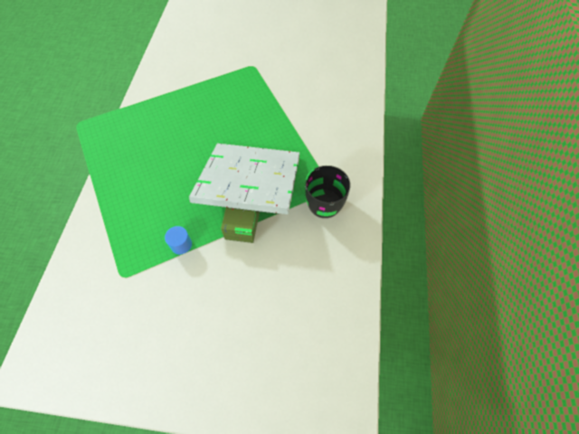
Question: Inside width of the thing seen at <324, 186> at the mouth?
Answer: 0.07 m

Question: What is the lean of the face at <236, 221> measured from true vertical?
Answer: 90°

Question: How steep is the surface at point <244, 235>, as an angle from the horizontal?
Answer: 88°

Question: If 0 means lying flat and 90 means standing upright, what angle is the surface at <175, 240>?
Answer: 0°

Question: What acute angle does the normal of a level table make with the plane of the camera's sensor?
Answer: 62°

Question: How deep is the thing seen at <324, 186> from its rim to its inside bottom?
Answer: 0.06 m

